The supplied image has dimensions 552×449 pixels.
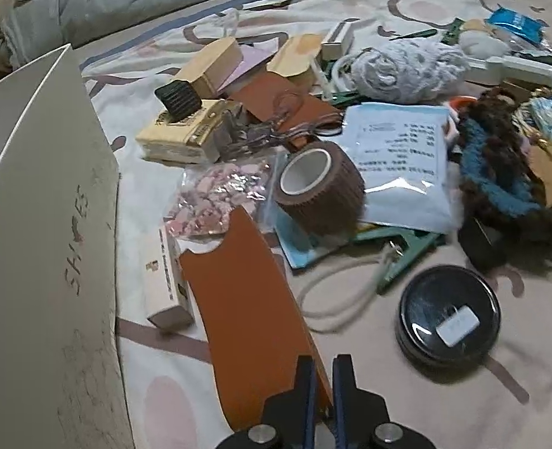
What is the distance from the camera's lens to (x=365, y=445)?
0.226 feet

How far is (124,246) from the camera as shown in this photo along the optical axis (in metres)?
0.206

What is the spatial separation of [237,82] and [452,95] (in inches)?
6.69

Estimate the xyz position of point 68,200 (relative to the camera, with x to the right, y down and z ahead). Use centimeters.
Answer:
(-10.2, -1.6, 14.7)

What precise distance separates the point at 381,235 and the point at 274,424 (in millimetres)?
110

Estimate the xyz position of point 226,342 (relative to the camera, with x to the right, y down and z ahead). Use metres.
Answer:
(-0.023, 0.051, 0.143)

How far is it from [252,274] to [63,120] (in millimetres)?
132

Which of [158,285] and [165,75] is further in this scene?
[165,75]

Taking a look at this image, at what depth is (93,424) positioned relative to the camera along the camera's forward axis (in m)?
0.104

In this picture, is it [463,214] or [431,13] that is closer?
[463,214]

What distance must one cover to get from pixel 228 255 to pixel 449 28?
33.6 cm

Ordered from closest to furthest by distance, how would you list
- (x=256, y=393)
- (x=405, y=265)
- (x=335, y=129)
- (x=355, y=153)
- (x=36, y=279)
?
1. (x=36, y=279)
2. (x=256, y=393)
3. (x=405, y=265)
4. (x=355, y=153)
5. (x=335, y=129)

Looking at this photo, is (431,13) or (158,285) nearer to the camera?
(158,285)

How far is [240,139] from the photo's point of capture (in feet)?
0.744

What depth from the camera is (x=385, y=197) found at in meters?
0.169

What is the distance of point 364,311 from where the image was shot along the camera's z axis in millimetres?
150

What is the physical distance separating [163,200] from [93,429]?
15.3 cm

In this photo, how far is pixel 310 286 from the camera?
0.536 ft

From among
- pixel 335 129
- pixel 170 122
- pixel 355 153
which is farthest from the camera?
pixel 170 122

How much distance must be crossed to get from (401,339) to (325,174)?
0.270 ft

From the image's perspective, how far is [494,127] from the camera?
145mm

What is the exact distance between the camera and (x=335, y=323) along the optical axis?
0.149 m

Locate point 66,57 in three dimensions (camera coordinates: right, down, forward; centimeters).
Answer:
(-12.9, -10.6, 16.3)
